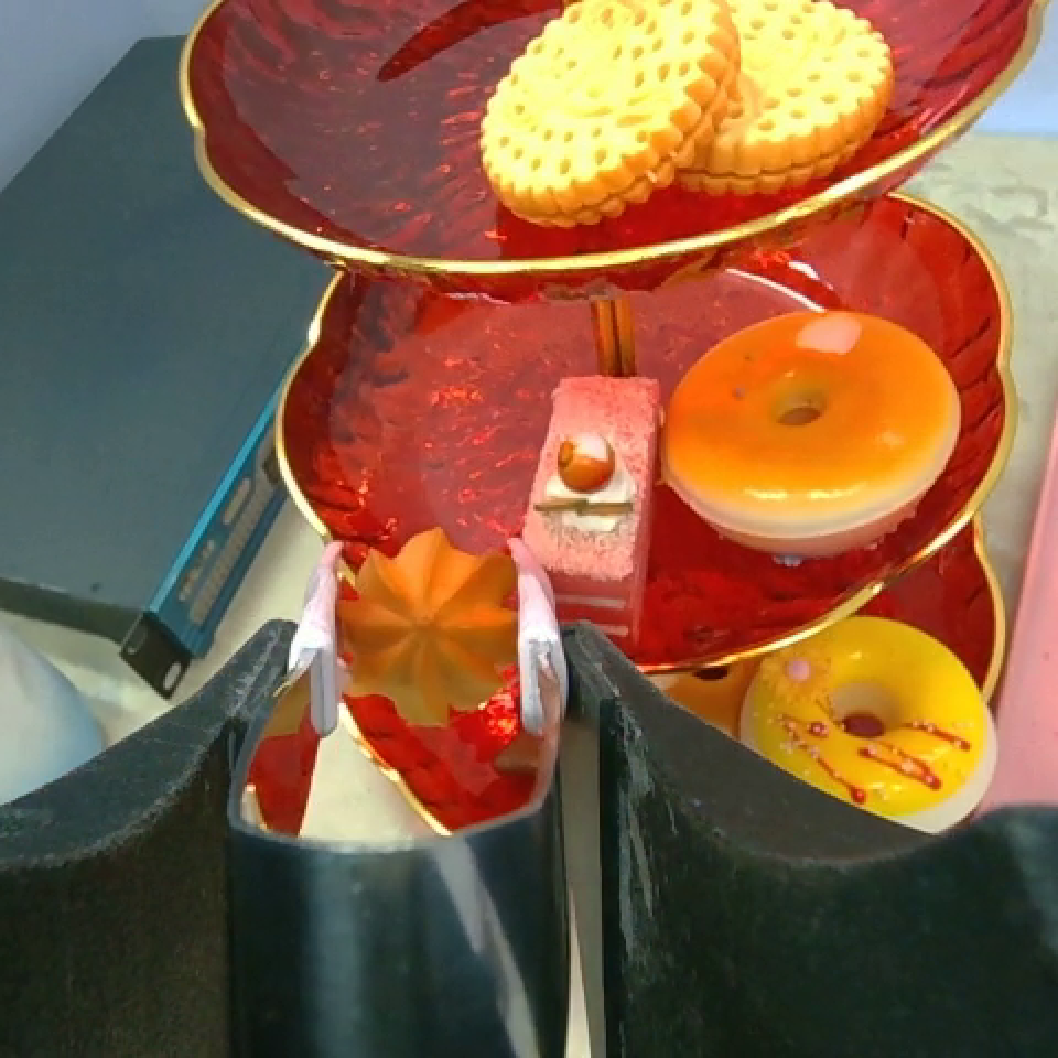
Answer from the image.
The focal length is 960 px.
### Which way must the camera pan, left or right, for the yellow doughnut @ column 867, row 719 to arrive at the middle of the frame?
right

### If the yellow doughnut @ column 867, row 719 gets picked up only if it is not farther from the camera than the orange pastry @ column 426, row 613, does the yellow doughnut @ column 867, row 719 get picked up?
no

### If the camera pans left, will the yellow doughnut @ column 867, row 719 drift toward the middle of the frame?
no

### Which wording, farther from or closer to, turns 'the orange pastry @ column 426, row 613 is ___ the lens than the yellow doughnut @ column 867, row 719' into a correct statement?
closer to

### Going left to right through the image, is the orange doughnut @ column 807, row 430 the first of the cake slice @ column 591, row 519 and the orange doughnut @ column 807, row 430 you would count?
no

